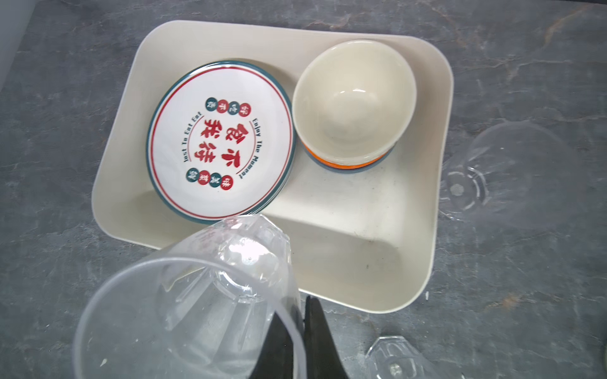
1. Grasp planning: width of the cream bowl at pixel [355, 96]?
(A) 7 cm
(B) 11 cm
(B)
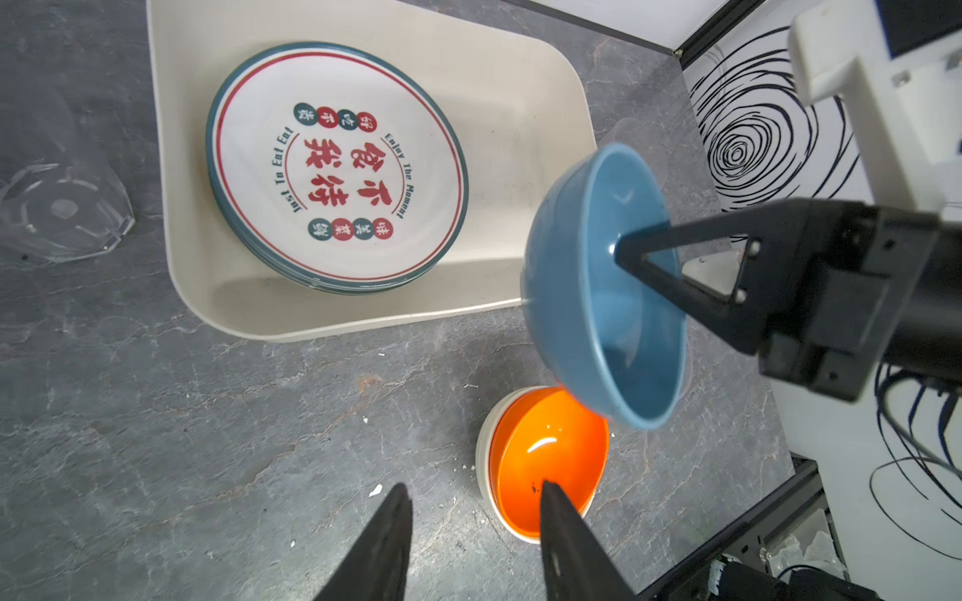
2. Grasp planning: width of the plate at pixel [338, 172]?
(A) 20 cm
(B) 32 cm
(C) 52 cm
(A)
